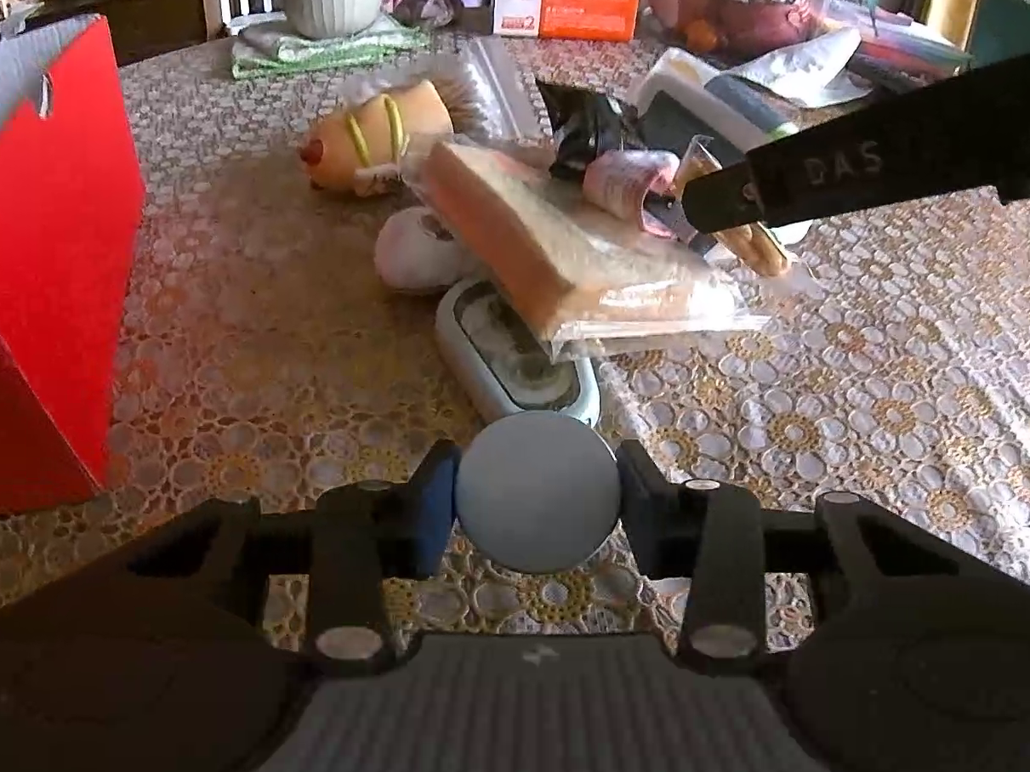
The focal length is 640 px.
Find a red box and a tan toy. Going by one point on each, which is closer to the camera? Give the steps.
Red box: pixel (2, 179), depth ≈ 13.4 cm
Tan toy: pixel (352, 149), depth ≈ 29.1 cm
Depths: 13.4 < 29.1
Closer to the camera: red box
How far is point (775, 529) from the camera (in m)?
0.09
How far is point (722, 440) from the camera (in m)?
0.21
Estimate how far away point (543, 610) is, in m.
0.16
